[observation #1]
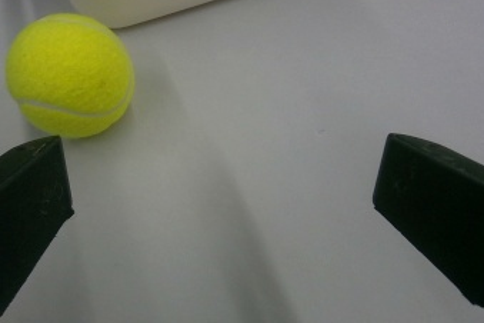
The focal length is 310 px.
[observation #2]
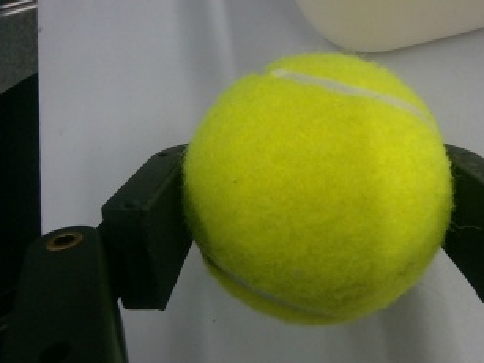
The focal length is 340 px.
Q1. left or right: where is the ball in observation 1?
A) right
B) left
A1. B

